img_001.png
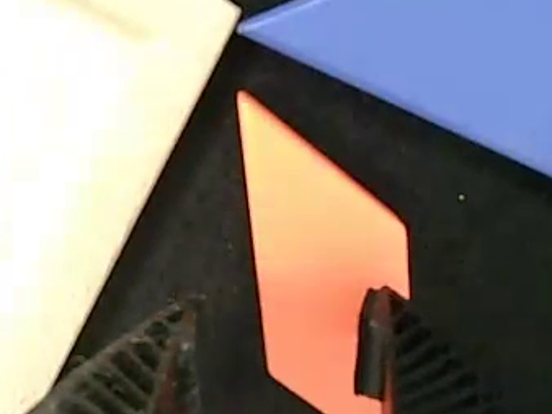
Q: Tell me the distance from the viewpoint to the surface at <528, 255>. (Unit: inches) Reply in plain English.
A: That's 5 in.
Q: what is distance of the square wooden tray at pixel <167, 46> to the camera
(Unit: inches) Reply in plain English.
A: It's 5 in away.
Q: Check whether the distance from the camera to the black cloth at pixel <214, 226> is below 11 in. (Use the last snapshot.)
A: yes
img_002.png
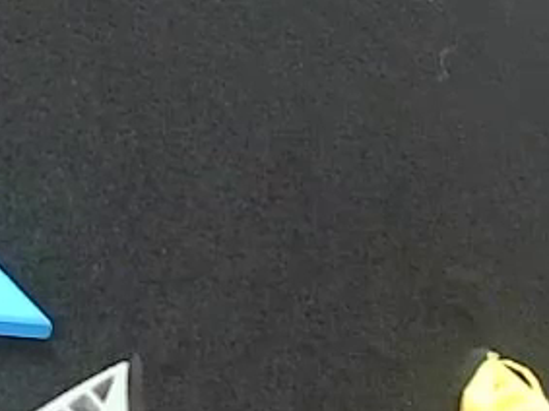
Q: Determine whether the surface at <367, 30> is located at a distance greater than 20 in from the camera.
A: no
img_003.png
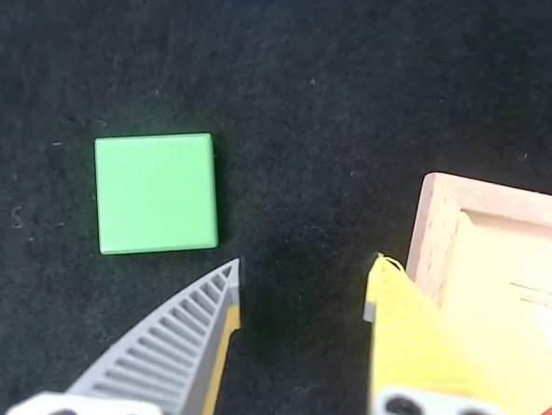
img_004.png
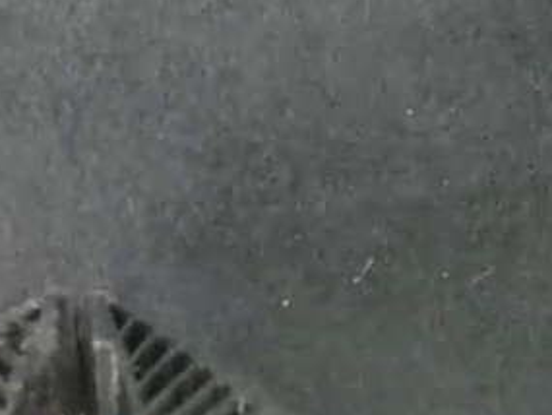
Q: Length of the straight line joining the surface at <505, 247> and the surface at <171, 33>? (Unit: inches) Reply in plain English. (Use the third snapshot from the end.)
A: roughly 5 in
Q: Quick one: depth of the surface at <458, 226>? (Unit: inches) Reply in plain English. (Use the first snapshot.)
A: The camera is 5 in from the surface at <458, 226>.
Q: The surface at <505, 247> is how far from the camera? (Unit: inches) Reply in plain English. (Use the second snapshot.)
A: Close to 10 in.
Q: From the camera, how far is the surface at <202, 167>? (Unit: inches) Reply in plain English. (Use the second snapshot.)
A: The camera is 10 in from the surface at <202, 167>.
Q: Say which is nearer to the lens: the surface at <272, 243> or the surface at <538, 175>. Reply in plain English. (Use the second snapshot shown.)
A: The surface at <272, 243> is closer to the camera.
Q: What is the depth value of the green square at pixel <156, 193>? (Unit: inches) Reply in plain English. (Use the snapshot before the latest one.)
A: Estimated at 5 in.
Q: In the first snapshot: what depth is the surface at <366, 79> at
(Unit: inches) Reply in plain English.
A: 5 in, roughly.
